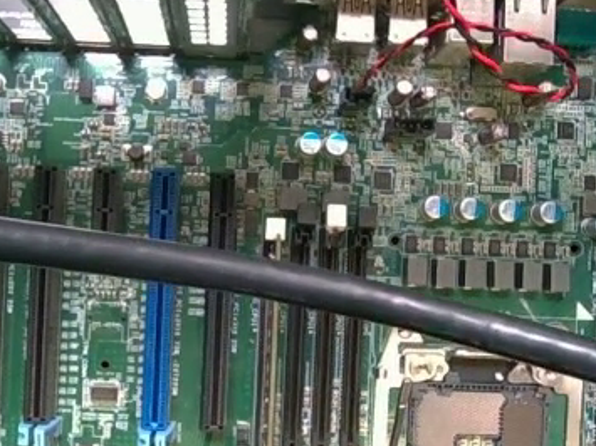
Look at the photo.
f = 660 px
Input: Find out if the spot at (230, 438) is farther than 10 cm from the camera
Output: yes
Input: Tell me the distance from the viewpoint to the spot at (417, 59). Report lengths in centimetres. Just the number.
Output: 24.9
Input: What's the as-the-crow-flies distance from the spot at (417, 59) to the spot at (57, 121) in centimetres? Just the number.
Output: 13.3
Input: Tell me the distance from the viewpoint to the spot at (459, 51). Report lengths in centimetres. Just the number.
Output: 23.2
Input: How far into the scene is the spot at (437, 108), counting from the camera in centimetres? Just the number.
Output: 25.0
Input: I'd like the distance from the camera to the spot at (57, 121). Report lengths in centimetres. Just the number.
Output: 23.4
